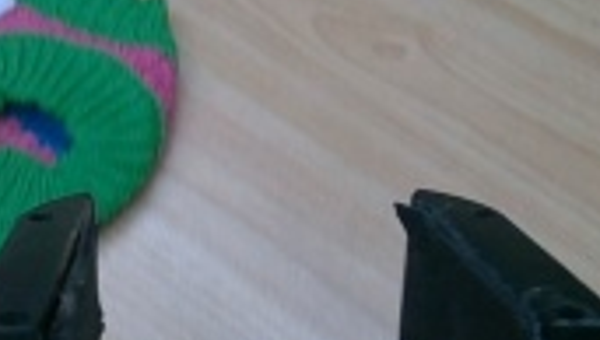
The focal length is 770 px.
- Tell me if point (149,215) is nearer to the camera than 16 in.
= yes
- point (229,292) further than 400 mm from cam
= no
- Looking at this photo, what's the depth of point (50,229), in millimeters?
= 88
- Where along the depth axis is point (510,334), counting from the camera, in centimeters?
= 8
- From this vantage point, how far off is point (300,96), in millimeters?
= 210
